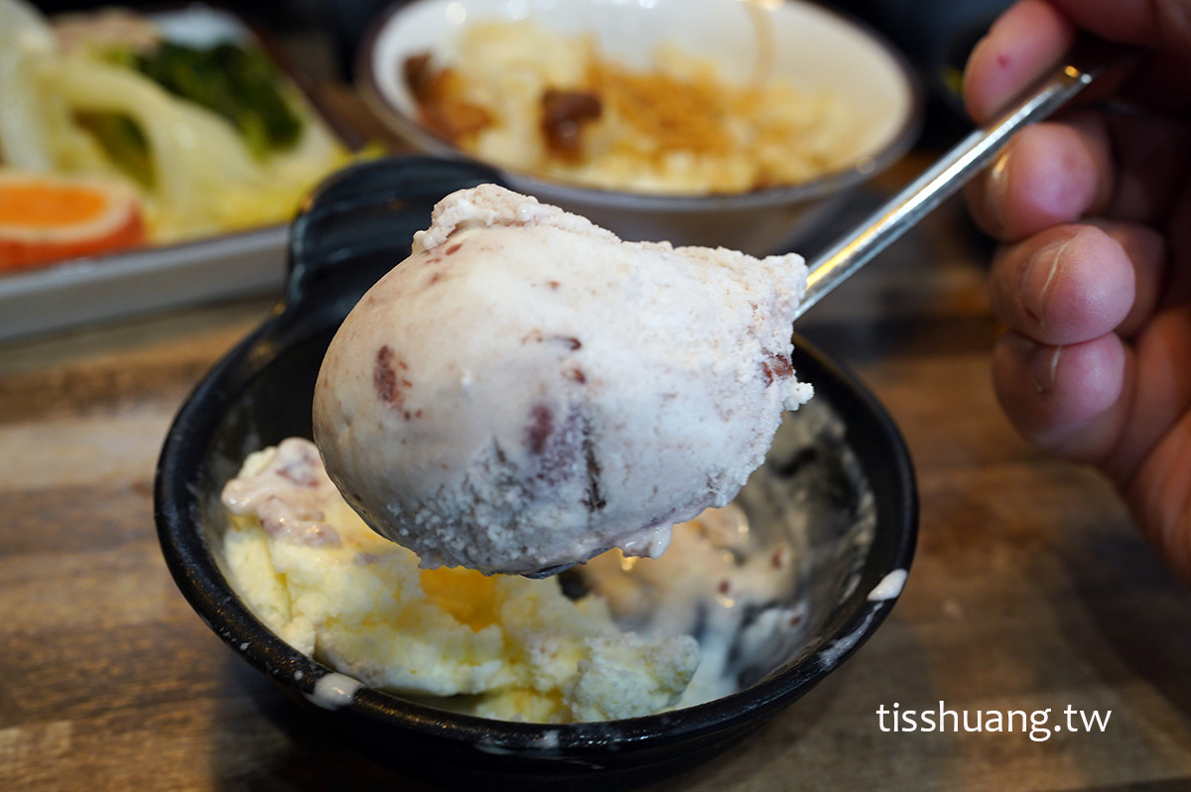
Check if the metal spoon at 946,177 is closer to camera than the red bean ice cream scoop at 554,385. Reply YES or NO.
NO
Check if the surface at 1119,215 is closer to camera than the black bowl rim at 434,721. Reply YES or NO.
NO
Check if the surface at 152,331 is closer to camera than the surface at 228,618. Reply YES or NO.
NO
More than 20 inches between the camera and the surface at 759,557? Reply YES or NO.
NO
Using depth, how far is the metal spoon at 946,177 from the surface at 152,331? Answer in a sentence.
The metal spoon at 946,177 and the surface at 152,331 sit about 7.1 inches from each other.
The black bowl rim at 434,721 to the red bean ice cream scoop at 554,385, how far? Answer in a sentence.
The actual distance between the black bowl rim at 434,721 and the red bean ice cream scoop at 554,385 is close to 1.8 inches.
